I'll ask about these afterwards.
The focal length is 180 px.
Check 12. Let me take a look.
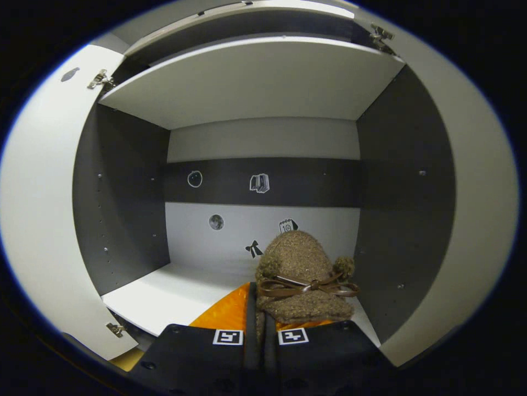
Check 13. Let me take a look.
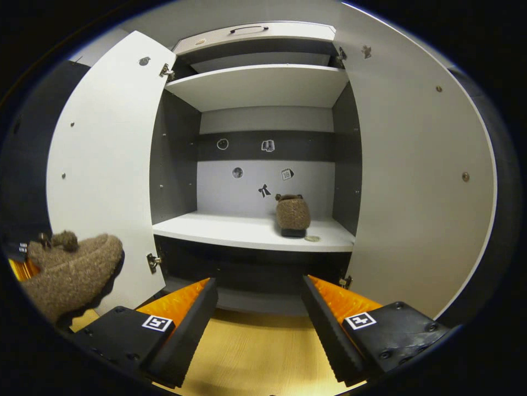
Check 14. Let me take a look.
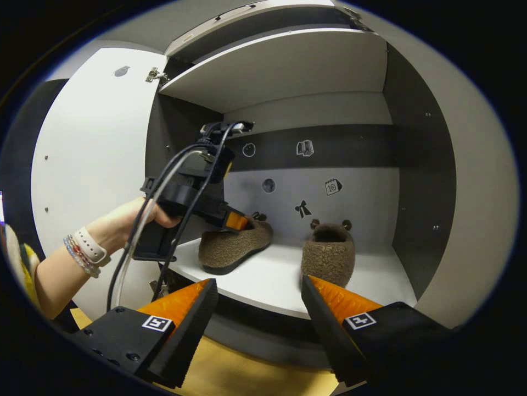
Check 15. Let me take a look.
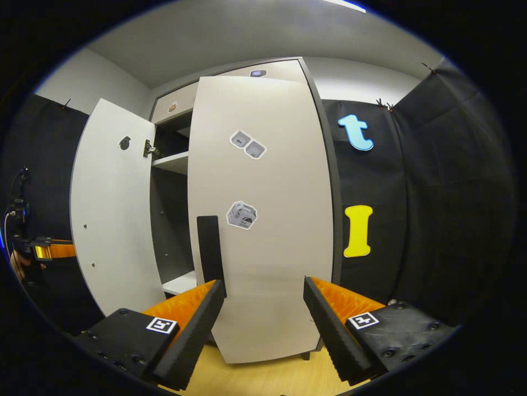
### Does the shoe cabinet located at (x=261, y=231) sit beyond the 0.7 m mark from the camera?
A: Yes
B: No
B

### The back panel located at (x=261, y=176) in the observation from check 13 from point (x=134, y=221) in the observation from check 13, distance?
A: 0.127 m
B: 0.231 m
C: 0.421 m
C

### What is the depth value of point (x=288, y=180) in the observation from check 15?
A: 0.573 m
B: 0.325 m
B

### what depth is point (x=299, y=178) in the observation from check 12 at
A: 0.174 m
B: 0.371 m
B

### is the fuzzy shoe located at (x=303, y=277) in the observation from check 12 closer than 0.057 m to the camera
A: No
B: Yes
A

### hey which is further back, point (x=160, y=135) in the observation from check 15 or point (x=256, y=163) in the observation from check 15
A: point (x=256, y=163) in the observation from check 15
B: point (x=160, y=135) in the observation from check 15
B

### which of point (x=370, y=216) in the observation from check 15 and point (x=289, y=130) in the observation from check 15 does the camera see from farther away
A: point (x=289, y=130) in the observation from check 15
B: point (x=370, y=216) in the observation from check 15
B

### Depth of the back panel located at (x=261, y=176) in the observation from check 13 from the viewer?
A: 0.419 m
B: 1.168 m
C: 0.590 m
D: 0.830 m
C

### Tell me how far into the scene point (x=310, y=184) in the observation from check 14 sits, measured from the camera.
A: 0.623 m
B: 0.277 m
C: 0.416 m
C

